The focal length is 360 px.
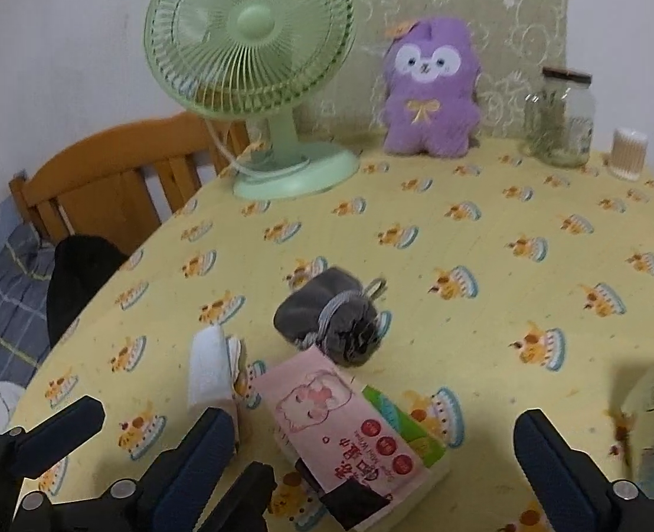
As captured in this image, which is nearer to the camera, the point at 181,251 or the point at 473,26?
the point at 181,251

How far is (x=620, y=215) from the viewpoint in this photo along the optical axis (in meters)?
0.300

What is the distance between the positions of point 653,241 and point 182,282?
46.7cm

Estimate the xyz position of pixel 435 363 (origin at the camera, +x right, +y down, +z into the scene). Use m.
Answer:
(0.064, 0.057, 0.201)

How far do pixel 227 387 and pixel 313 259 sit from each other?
0.146 metres

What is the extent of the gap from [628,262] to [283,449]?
0.312 metres

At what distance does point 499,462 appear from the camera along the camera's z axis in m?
0.143

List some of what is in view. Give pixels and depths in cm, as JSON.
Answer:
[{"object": "sock", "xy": [211, 372], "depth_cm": 20.6}, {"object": "tissue pack", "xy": [353, 437], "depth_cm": 14.0}, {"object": "purple plush", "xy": [429, 89], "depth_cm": 43.0}]

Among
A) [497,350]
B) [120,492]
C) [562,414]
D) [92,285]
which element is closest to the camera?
[120,492]

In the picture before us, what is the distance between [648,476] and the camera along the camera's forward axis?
0.293 ft

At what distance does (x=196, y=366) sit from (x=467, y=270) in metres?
0.206

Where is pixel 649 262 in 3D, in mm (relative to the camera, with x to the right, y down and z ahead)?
(287, -14, 233)

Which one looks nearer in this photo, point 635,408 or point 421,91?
point 635,408

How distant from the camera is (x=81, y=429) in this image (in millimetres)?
127

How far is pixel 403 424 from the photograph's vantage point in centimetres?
14.9

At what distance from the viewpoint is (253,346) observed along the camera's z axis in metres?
0.240

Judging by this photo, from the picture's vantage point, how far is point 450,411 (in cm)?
17.3

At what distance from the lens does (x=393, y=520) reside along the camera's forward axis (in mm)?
125
